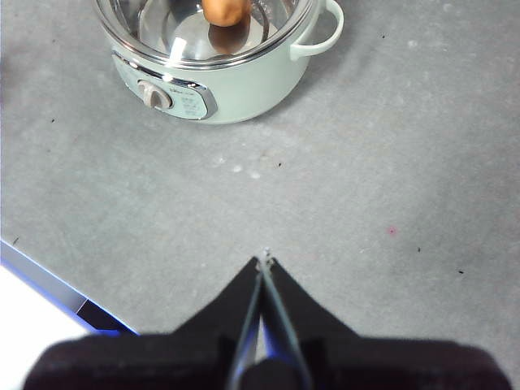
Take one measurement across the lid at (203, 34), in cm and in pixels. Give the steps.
Real size ≈ 17.1 cm
Endpoints: (110, 34), (287, 34)
Size in the image = 287 - 110 = 177 px
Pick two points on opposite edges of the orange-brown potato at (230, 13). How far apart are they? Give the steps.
Real size ≈ 5.6 cm
Endpoints: (204, 13), (249, 13)
Size in the image = 249 - 204 = 45 px
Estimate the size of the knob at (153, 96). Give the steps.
Real size ≈ 3.7 cm
Endpoints: (139, 88), (170, 106)
Size in the image = √((170 - 139)² + (106 - 88)²) = 36 px
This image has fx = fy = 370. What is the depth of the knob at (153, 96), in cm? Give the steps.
Depth = focal length · real size / size in the image = 370 · 3.7 / 36 = 38.0 cm
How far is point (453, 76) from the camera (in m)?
0.491
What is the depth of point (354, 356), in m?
0.055
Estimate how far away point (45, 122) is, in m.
0.474
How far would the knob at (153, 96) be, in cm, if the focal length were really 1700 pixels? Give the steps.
Depth = focal length · real size / size in the image = 1700 · 3.7 / 36 = 174.7 cm
